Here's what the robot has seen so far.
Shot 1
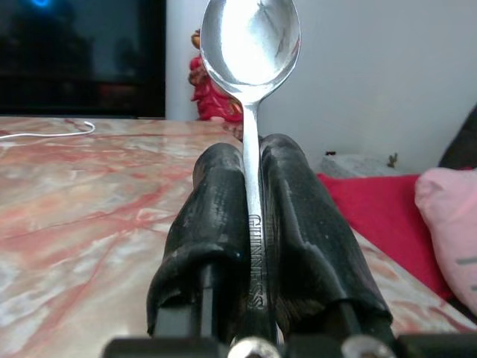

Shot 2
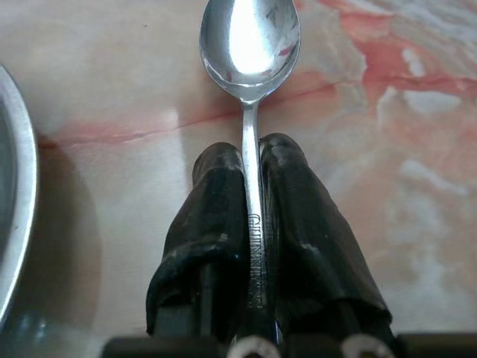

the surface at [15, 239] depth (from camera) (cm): 7.3
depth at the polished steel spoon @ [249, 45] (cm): 11.9
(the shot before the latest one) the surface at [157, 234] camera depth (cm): 33.8
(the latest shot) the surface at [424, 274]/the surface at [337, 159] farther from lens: surface at [337, 159]
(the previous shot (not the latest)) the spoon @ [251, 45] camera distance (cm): 11.5
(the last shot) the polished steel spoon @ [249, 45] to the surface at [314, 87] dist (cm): 4.5
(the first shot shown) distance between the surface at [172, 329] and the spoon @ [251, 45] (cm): 10.0
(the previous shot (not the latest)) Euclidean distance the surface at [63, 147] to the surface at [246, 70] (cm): 54.0
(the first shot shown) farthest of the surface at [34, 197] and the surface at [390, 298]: surface at [34, 197]
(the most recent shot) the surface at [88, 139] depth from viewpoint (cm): 11.7
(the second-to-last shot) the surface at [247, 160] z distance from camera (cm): 9.5
